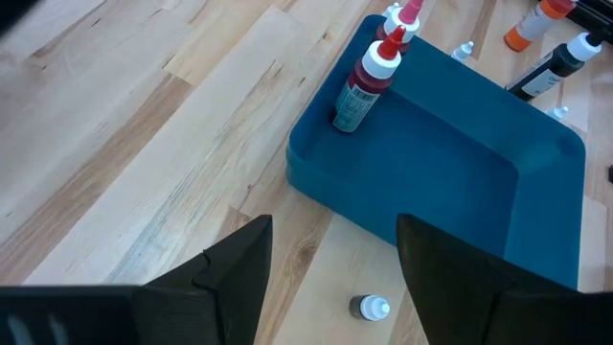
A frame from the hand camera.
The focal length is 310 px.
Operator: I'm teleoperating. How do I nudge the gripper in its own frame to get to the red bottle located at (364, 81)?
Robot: 35 millimeters right, then 41 millimeters up, then 169 millimeters forward
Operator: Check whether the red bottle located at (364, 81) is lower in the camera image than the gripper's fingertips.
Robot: no
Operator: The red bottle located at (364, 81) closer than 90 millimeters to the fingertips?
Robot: no
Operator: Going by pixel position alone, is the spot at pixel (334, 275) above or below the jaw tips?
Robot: below
